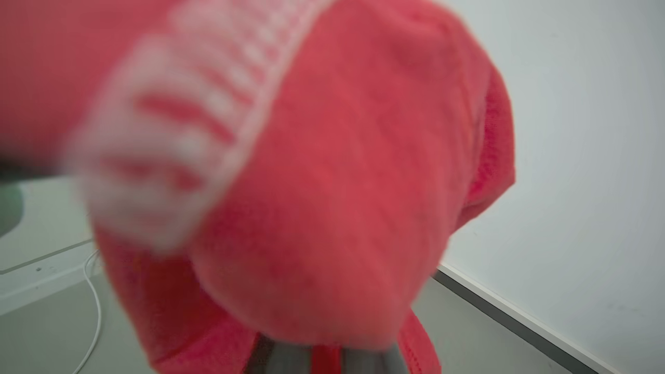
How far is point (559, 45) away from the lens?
0.391m

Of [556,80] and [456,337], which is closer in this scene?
[556,80]

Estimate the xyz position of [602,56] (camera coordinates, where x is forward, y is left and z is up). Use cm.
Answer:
(35.6, -41.8, 23.3)

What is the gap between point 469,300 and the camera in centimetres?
66.4

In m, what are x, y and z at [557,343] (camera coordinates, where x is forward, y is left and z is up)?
(0.550, -0.522, -0.313)

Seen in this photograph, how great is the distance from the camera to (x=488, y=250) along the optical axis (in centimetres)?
61.3

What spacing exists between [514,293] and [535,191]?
0.264 metres

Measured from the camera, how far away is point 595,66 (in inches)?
14.43

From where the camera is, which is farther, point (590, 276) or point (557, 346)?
point (557, 346)

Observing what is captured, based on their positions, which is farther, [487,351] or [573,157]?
[487,351]

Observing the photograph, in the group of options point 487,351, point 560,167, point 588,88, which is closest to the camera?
point 588,88

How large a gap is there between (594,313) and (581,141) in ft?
1.162

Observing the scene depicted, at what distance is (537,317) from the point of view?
571 millimetres

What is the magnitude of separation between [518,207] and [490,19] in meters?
0.370

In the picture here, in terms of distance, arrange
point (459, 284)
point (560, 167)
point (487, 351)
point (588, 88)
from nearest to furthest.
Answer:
point (588, 88)
point (560, 167)
point (487, 351)
point (459, 284)

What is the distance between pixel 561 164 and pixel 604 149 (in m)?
0.064

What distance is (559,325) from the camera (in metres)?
0.540

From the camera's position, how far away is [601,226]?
430 mm

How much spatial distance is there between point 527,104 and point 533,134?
57mm

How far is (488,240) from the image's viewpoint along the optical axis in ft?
1.981

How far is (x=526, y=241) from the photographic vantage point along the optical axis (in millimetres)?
539

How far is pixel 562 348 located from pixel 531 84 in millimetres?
577

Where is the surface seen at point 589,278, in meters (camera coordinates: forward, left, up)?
(0.470, -0.510, -0.139)
